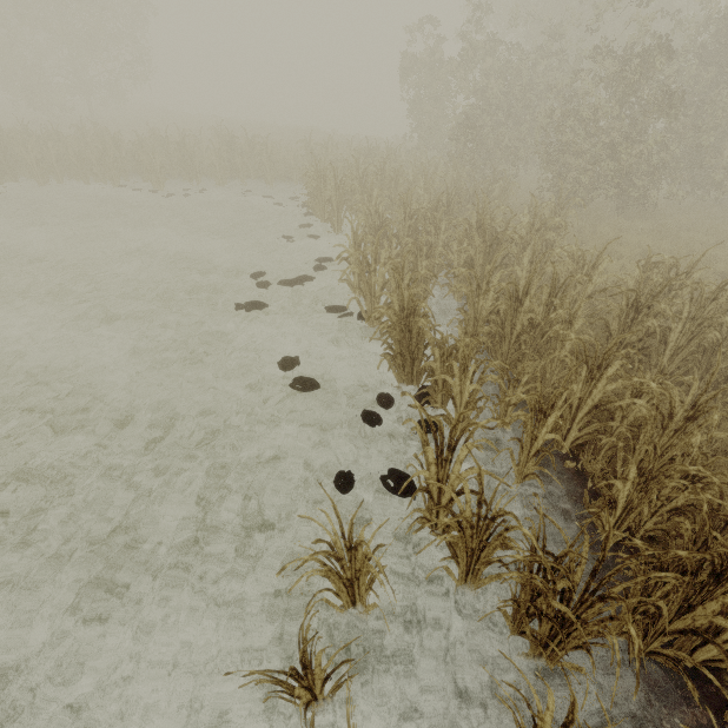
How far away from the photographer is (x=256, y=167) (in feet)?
56.3

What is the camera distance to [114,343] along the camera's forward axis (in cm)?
723

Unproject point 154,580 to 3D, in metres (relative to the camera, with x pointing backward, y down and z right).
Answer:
(-3.96, 2.29, -2.22)

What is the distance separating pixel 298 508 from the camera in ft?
15.3

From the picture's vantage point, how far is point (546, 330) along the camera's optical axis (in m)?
5.72

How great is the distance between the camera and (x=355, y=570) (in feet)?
10.3

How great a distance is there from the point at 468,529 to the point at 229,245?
1066cm

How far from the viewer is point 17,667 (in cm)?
335

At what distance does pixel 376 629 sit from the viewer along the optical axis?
3.58 metres

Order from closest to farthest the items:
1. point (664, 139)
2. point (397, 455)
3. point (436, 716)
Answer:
point (436, 716) → point (397, 455) → point (664, 139)

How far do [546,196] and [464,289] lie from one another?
40.7ft

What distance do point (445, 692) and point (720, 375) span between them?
5.85 metres

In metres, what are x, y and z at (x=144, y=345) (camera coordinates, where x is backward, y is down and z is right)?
(-7.21, -0.35, -4.24)

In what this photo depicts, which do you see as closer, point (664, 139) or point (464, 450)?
point (464, 450)

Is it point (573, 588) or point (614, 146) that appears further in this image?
point (614, 146)

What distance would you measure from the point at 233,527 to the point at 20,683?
2.08 m

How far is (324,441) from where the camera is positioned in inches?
216

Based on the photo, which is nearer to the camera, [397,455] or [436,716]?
[436,716]

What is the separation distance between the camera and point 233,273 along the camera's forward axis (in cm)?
981

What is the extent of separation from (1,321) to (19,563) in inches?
235

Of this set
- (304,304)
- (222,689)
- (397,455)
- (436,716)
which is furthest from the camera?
(304,304)

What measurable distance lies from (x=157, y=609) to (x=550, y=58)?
19.9m

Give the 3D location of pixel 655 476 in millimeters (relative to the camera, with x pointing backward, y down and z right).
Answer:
(-3386, 1004, 2595)
